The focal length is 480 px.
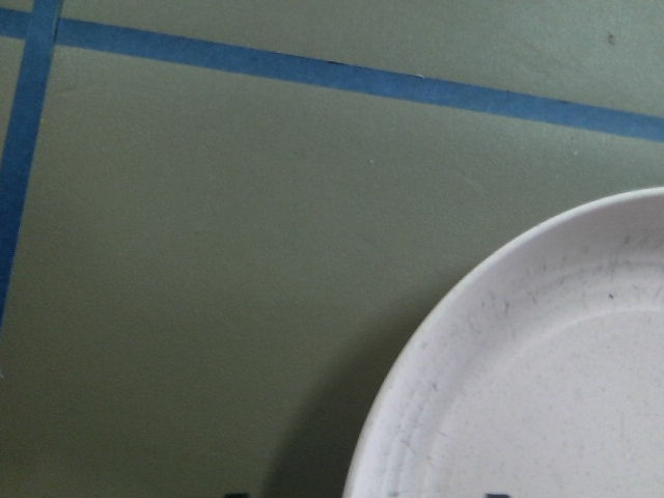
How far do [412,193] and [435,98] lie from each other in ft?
0.121

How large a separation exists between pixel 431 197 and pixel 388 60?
0.053m

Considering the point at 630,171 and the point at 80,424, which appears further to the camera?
the point at 630,171

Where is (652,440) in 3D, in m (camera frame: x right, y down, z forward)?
(0.108, 0.064, 0.162)

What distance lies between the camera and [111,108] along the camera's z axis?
0.544 ft

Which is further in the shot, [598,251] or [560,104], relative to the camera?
[560,104]

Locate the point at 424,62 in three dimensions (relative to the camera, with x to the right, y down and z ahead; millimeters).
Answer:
(34, -70, 178)

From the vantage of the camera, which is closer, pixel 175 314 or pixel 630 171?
pixel 175 314

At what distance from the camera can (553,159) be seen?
18.0 centimetres

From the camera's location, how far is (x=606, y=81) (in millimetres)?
185

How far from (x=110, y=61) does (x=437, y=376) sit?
0.152 m

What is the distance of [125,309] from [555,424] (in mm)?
148

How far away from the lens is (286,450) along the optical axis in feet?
0.531

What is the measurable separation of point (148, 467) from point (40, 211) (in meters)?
0.092

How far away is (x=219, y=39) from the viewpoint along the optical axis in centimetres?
17.1

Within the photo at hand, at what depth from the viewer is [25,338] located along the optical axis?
157mm

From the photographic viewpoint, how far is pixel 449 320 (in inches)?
5.54

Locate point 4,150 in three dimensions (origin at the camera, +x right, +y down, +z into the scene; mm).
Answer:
(-110, -34, 161)

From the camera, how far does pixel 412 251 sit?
17.2 centimetres

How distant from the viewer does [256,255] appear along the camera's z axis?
16.6 cm

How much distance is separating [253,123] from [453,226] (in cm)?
8.0
